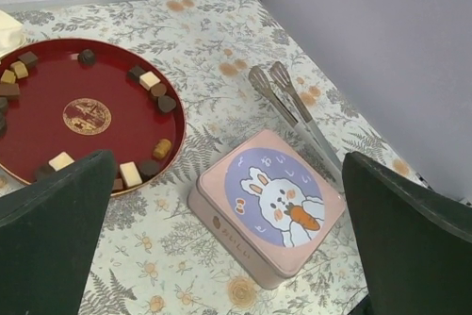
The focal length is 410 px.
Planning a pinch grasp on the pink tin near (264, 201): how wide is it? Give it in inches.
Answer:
The pink tin near (264, 201): about 7.1 inches.
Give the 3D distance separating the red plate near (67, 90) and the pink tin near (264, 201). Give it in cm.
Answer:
Straight line: 35.0 centimeters.
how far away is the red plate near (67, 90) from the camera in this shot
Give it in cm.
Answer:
It's about 63.6 centimeters away.
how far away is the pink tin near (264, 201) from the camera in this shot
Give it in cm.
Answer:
Its depth is about 58.1 centimeters.
